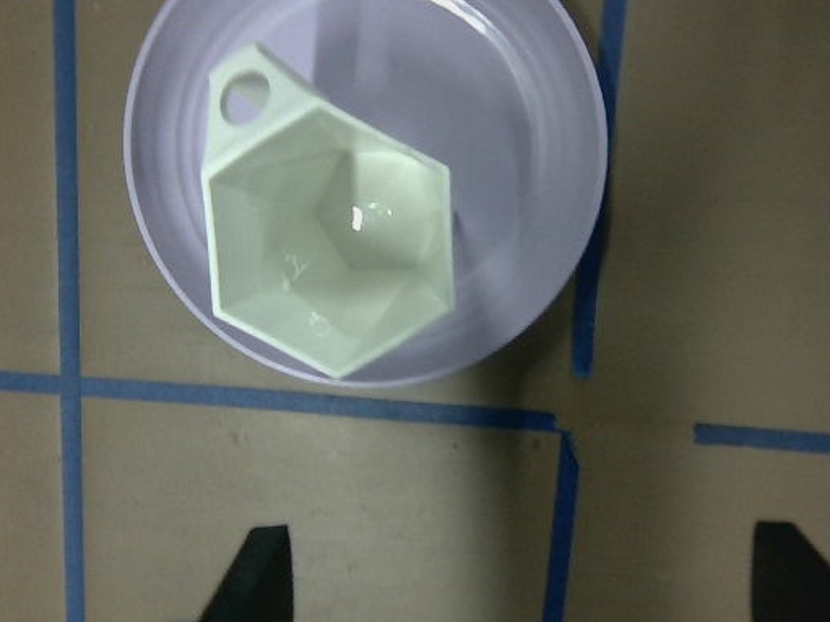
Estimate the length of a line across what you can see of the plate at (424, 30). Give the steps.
True size ≈ 20.0 cm
Opposite edges: (125, 144), (606, 144)
Size in the image = 606 - 125 = 481 px
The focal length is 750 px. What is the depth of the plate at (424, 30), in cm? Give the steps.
Distance from the camera = focal length × true size / size in the image = 750 × 20.0 / 481 = 31.2 cm
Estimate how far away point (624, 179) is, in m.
0.33
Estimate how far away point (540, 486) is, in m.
0.35
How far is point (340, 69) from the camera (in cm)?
32.3
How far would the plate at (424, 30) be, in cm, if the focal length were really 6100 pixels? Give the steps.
Distance from the camera = focal length × true size / size in the image = 6100 × 20.0 / 481 = 253.6 cm
